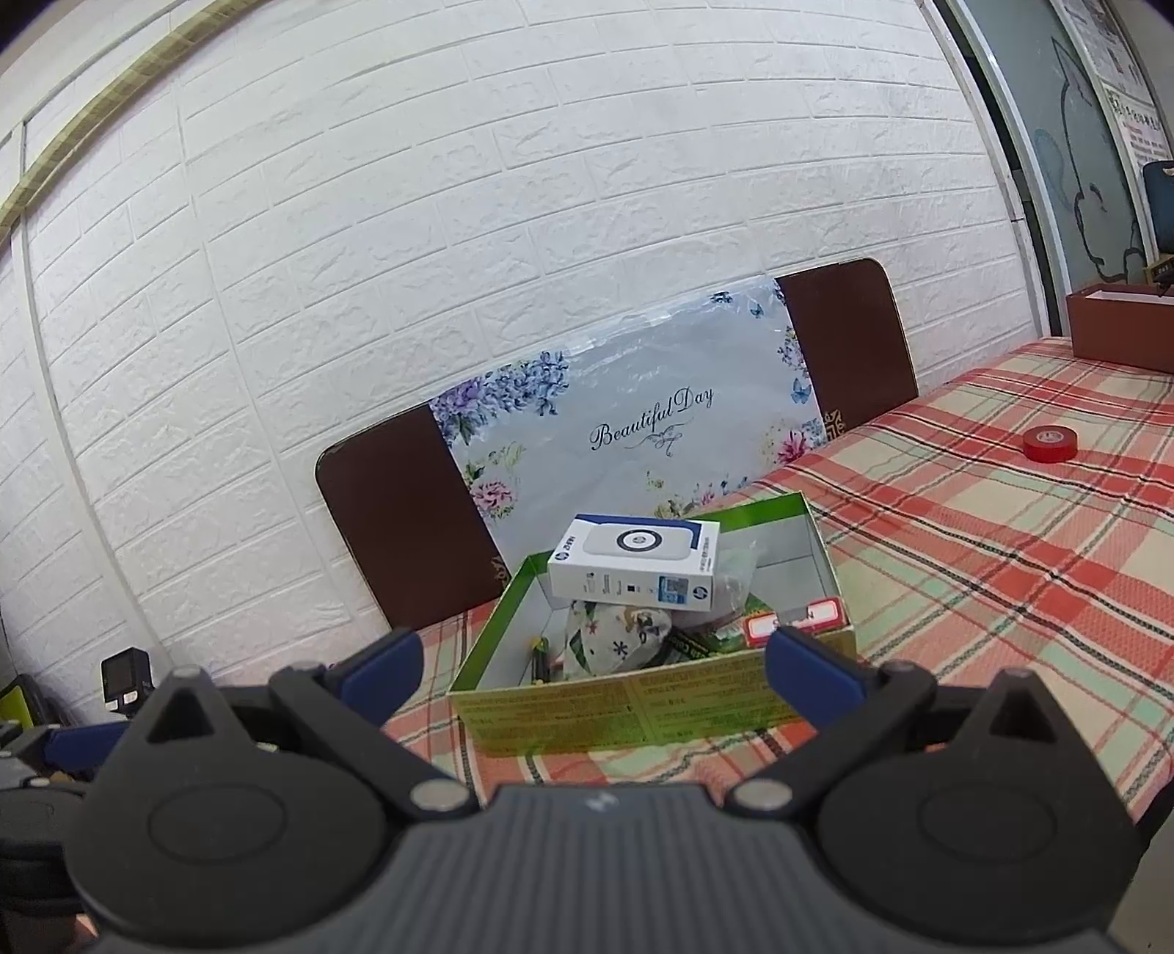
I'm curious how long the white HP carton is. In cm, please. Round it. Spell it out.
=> twelve centimetres
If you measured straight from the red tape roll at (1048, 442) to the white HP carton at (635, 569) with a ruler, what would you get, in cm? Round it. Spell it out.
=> forty-nine centimetres
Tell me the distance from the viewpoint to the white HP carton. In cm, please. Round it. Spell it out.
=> thirty-seven centimetres
